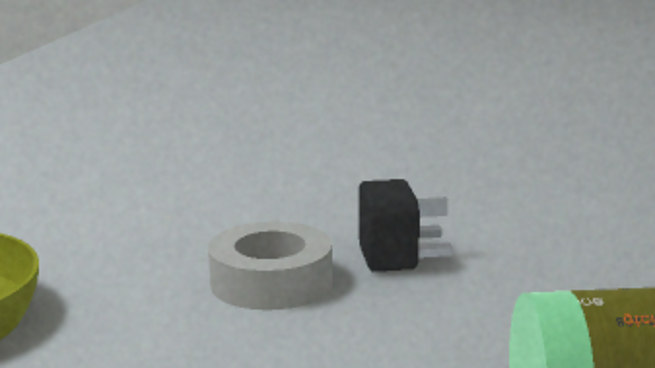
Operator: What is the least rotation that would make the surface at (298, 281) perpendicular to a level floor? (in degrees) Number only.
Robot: 0
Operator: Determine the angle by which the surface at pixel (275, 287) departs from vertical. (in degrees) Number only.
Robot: 0
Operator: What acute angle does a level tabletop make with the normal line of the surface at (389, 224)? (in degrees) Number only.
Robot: 3
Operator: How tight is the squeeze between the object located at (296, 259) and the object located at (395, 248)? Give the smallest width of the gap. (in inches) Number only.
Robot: 0.7
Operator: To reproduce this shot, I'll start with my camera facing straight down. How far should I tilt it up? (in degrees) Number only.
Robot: 70
